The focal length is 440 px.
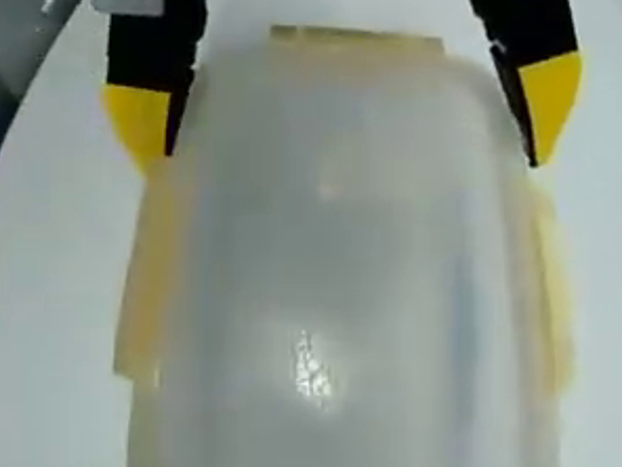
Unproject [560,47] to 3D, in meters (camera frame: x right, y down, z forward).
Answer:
(0.066, -0.053, 0.100)

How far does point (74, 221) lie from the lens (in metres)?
0.195

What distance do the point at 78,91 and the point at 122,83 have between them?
6.09 inches

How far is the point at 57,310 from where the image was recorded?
0.176 meters

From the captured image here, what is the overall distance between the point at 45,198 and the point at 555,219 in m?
0.260

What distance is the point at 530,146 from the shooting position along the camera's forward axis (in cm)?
12.8

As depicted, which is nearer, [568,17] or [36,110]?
[568,17]

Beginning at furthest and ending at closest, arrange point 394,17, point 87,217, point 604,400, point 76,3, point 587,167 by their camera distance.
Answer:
point 76,3, point 394,17, point 587,167, point 87,217, point 604,400

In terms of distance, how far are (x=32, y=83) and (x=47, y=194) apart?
0.101 meters

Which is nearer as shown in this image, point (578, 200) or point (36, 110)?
point (578, 200)

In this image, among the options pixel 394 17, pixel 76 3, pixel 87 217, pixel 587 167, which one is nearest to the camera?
pixel 87 217

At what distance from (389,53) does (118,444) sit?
184 millimetres

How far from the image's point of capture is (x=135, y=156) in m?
0.132

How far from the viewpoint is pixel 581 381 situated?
6.48 inches

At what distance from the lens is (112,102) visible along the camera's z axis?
119 millimetres

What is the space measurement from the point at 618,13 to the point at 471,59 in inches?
8.75

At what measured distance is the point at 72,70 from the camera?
9.60 inches

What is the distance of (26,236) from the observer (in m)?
0.192

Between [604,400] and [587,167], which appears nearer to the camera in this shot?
[604,400]

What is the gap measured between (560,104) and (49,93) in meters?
0.270

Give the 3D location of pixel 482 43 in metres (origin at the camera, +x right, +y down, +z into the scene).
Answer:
(0.108, -0.128, 0.257)

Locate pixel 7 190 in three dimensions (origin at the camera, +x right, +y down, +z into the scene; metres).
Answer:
(-0.167, -0.030, 0.205)

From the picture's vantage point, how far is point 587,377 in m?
0.165
